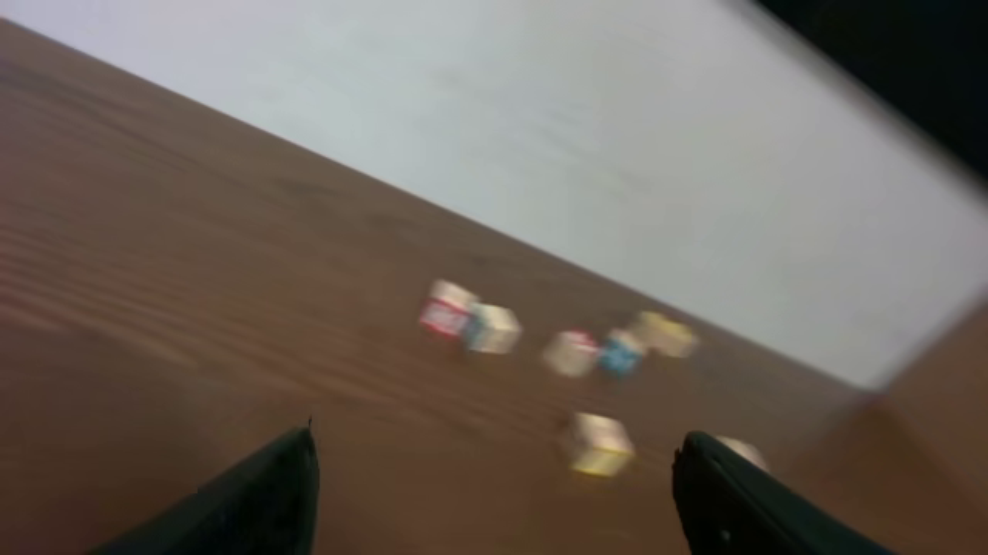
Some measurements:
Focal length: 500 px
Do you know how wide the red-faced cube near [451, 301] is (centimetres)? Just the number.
3.6
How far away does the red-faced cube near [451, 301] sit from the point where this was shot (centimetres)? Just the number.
41.4
